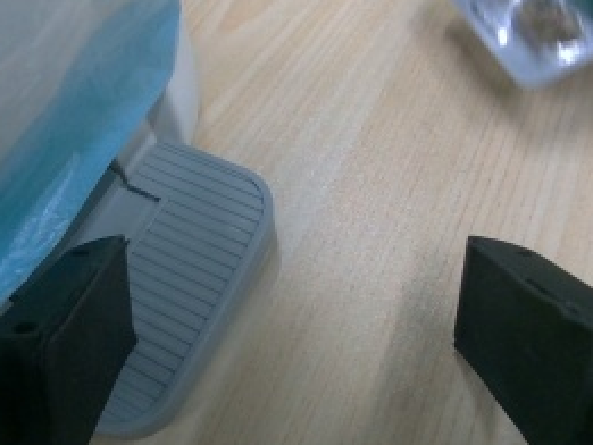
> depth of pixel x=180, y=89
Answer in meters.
0.132m.
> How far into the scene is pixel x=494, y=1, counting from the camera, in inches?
Estimated at 6.1in.
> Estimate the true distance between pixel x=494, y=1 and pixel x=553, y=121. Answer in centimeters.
My estimate is 4.3cm.
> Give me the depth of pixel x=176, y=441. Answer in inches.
Estimated at 4.1in.
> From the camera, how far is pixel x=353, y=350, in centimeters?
Maybe 11.1cm.
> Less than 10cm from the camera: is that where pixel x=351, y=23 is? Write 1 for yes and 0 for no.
0
